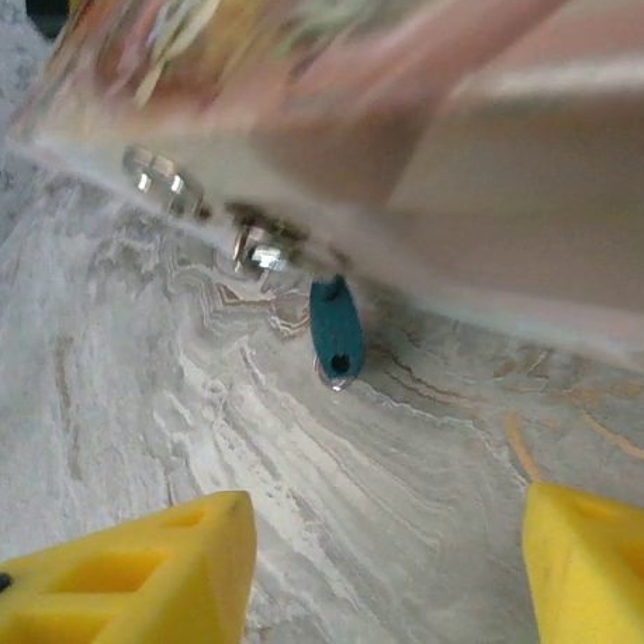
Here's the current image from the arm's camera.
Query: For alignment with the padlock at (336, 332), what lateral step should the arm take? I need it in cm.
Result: 1.2 cm left
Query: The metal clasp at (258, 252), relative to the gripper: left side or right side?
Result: left
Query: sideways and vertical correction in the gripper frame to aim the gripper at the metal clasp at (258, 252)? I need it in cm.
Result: 2.5 cm left and 3.6 cm up
